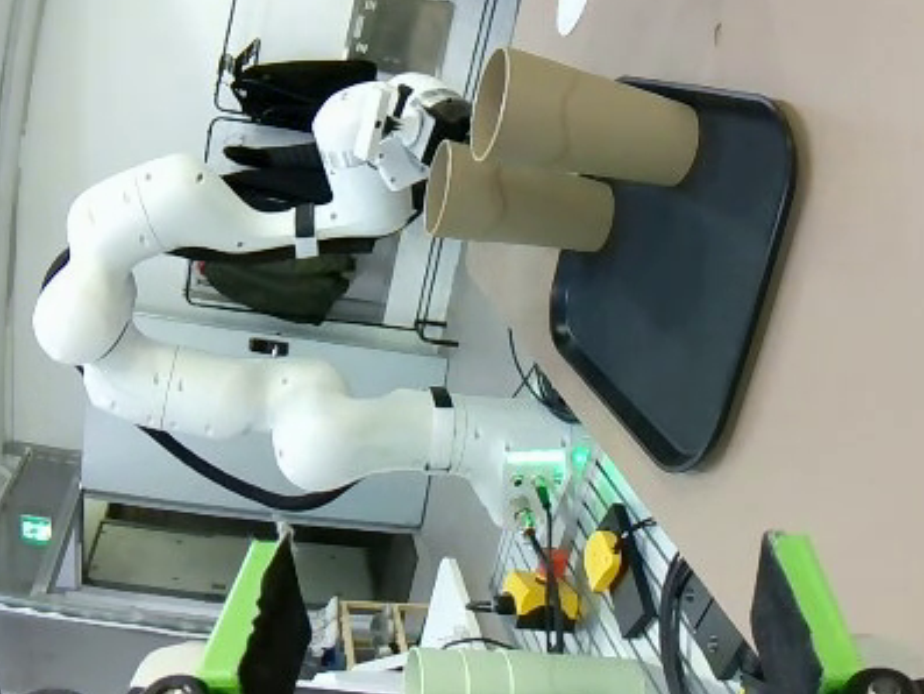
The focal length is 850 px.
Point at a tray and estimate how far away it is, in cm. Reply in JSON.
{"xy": [655, 315], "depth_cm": 65.4}
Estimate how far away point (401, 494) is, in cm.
471.2
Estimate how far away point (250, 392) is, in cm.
104.3
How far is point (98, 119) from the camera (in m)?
3.858
